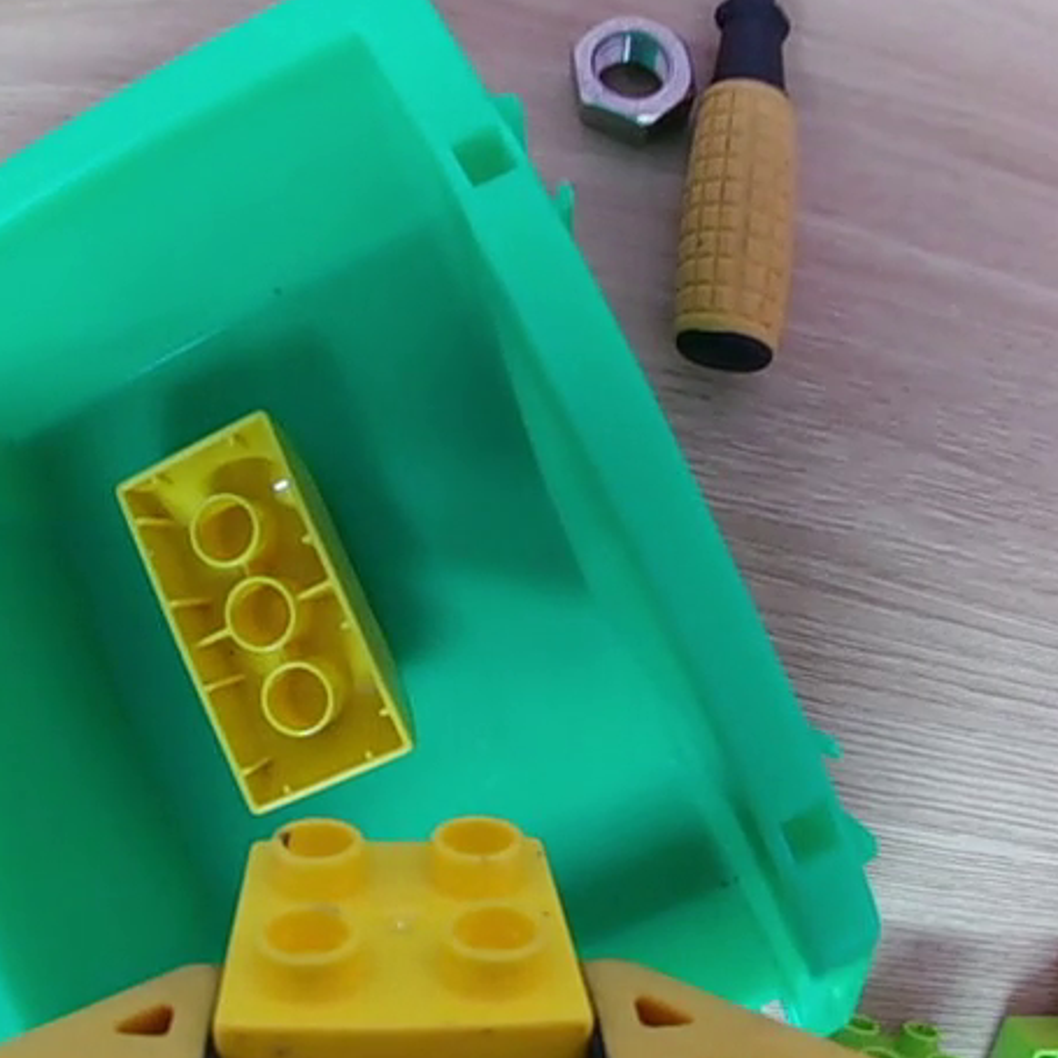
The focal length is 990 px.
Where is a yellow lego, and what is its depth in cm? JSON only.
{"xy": [280, 642], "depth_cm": 16.3}
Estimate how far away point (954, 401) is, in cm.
17.1
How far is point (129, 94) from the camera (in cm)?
12.2
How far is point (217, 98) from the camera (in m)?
0.120
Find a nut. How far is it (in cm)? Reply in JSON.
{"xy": [635, 77], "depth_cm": 18.4}
